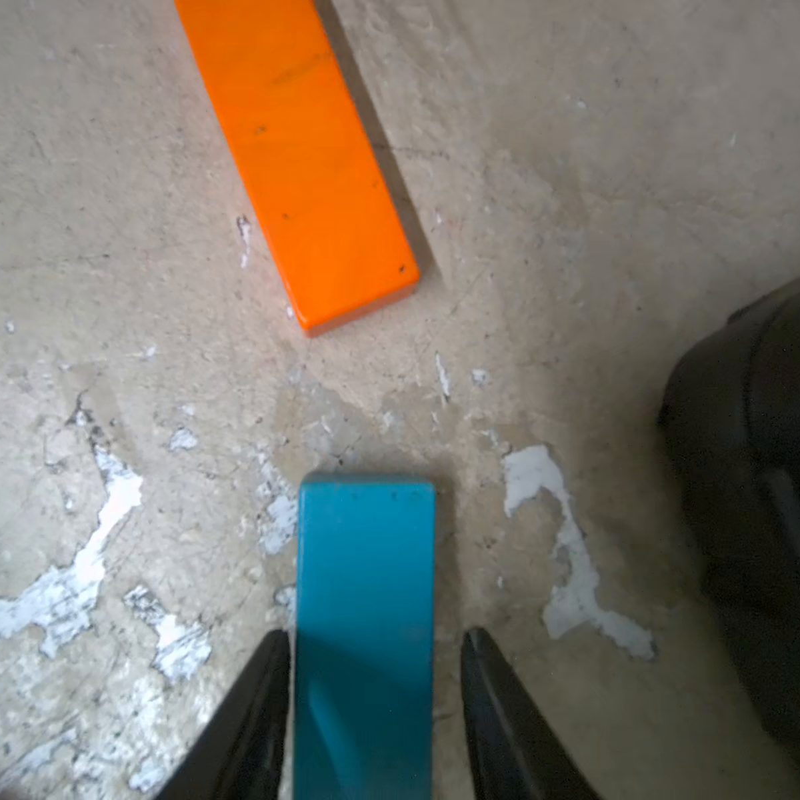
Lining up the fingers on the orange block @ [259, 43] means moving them 3cm to the left and 11cm up.
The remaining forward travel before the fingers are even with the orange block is 6cm.
